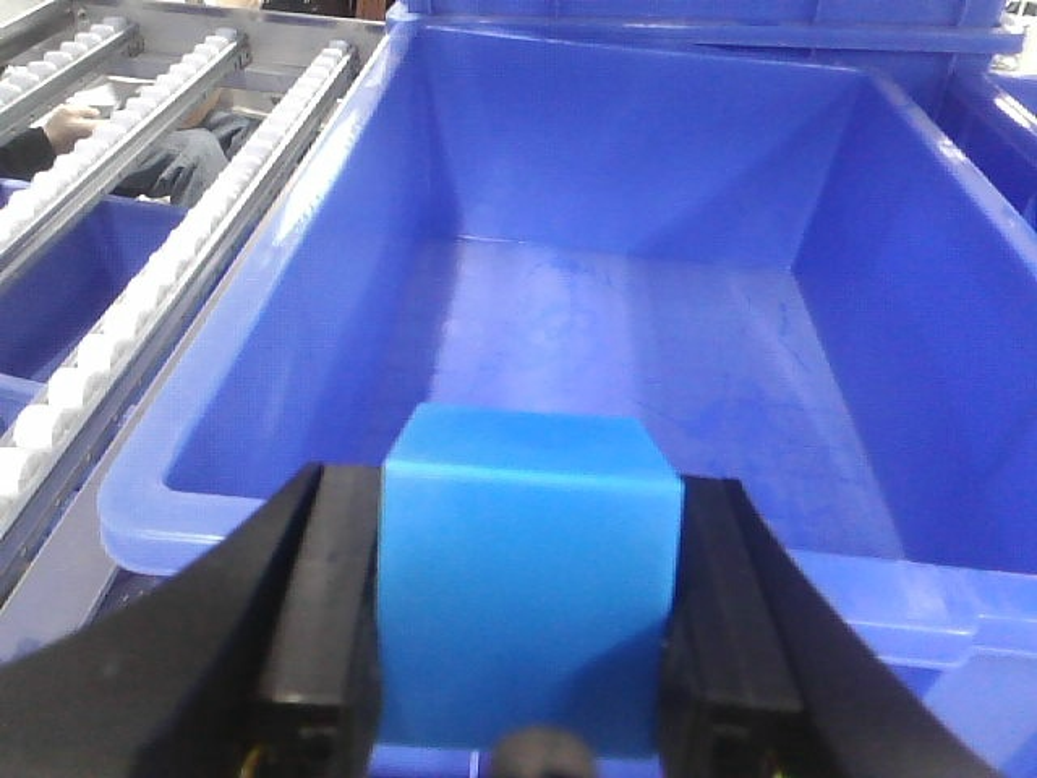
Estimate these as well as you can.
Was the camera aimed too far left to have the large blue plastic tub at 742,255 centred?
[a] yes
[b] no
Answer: [a] yes
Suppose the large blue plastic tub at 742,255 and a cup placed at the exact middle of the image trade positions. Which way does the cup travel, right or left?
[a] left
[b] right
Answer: [b] right
